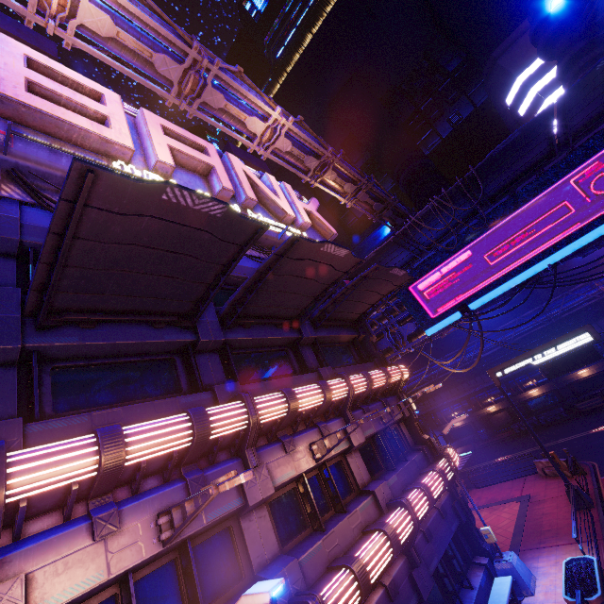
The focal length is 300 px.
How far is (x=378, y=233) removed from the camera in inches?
2454

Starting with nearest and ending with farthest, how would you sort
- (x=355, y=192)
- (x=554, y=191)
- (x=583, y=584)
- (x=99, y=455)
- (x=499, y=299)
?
(x=99, y=455) < (x=583, y=584) < (x=554, y=191) < (x=499, y=299) < (x=355, y=192)

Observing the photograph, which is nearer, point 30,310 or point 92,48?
point 30,310

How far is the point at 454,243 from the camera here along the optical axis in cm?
1900

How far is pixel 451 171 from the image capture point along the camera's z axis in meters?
71.5

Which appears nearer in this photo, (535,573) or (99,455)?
(99,455)

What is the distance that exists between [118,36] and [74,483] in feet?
50.7

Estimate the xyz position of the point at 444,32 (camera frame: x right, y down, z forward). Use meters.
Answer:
(29.52, -55.62, 62.34)

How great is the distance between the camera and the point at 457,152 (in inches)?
2795

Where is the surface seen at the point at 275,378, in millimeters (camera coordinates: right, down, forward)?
(-1023, 2925, 11484)

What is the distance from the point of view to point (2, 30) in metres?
14.1

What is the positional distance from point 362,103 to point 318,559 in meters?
80.0

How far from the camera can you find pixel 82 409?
7.06m

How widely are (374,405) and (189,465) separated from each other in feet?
29.6

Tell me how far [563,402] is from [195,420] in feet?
137

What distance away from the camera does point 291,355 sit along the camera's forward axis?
42.3 ft

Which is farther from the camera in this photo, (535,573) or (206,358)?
(535,573)

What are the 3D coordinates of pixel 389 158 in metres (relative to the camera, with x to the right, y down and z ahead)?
(20.36, -33.57, 70.44)

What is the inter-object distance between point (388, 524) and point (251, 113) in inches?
785

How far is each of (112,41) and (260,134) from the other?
7829 millimetres

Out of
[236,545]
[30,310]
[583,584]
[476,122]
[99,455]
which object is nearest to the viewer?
[99,455]

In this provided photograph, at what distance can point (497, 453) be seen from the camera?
3005 centimetres

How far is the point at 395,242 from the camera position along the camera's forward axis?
58.8 ft
